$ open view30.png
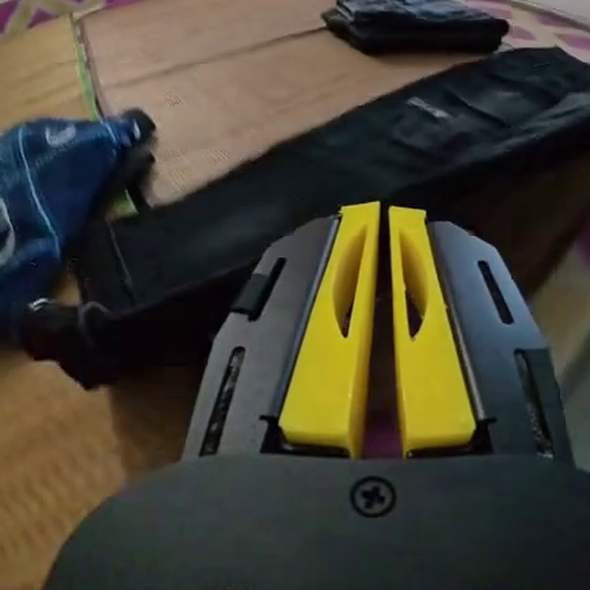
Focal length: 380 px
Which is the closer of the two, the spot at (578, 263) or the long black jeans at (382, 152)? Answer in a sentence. For the spot at (578, 263) versus the long black jeans at (382, 152), closer to the camera is the spot at (578, 263).
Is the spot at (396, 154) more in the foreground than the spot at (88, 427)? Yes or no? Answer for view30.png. no
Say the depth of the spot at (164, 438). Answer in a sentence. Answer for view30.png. The z-distance from the camera to the spot at (164, 438) is 303 mm.
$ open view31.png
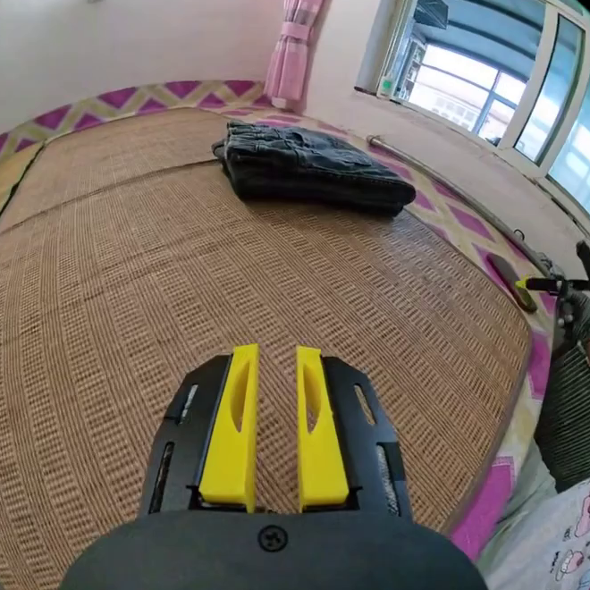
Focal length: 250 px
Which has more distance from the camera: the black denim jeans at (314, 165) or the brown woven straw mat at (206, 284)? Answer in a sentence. Seen from the camera, of the brown woven straw mat at (206, 284) and the black denim jeans at (314, 165) the further one is the black denim jeans.
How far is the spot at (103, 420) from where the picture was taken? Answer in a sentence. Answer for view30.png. From the lens, the spot at (103, 420) is about 314 mm away.
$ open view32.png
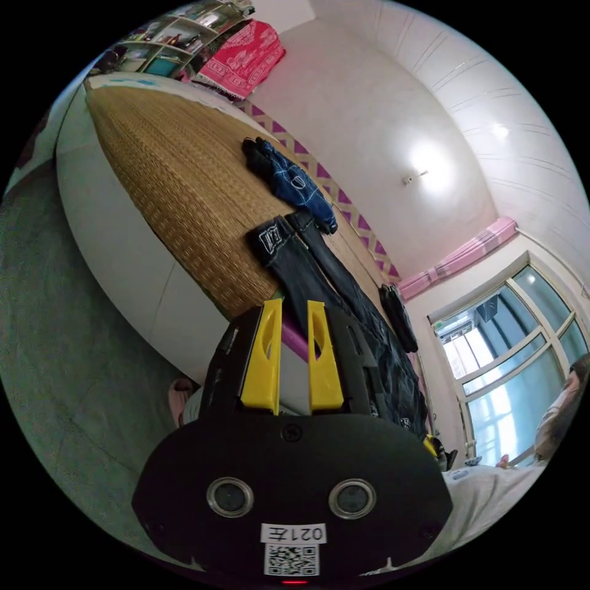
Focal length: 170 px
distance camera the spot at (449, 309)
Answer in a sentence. The camera is separated from the spot at (449, 309) by 1760 mm.
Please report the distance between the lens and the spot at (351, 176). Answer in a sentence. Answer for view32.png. Judging by eye, the spot at (351, 176) is 1942 mm from the camera.
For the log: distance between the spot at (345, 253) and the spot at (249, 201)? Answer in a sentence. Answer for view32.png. The direct distance between the spot at (345, 253) and the spot at (249, 201) works out to 622 mm.
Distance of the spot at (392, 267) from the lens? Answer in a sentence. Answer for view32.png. Judging by eye, the spot at (392, 267) is 2551 mm from the camera.
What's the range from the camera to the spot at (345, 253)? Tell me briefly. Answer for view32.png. The scene depth at the spot at (345, 253) is 839 mm.
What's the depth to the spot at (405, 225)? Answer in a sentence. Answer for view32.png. The distance from the camera to the spot at (405, 225) is 2129 mm.
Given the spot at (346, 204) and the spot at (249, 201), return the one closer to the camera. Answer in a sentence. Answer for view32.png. Of the spot at (346, 204) and the spot at (249, 201), nearest the camera position is the spot at (249, 201).
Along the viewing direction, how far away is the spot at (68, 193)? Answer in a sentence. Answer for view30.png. Judging by eye, the spot at (68, 193) is 426 mm from the camera.
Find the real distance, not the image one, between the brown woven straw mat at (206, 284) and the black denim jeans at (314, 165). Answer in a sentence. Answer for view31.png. The direct distance between the brown woven straw mat at (206, 284) and the black denim jeans at (314, 165) works out to 320 mm.
